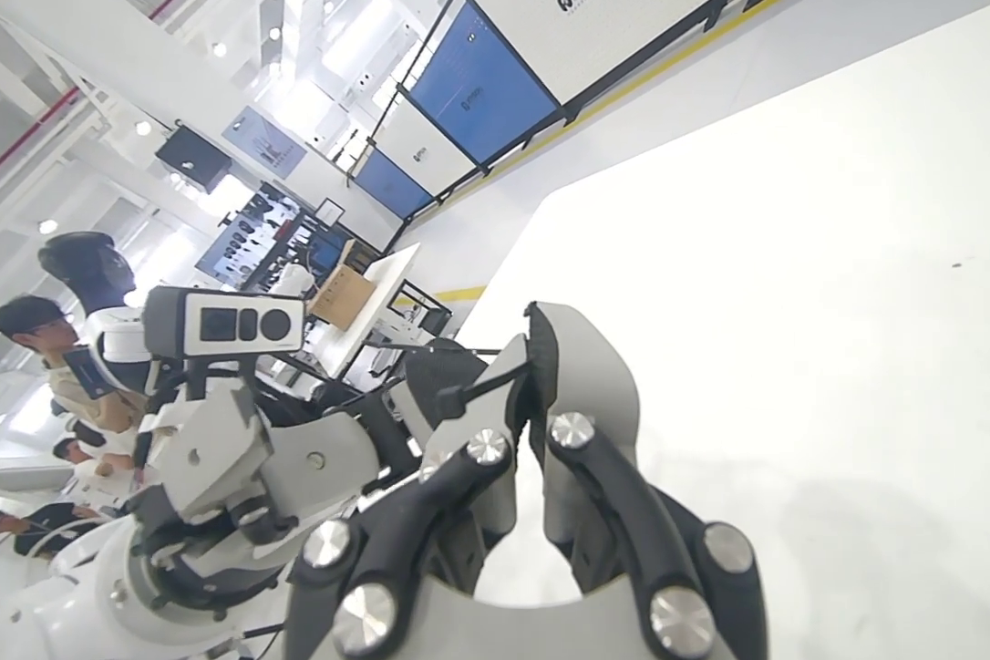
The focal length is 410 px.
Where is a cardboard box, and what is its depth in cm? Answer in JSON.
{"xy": [343, 295], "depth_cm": 162.3}
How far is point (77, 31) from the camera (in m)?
3.603
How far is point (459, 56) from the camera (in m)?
2.872
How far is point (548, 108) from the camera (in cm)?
294.4
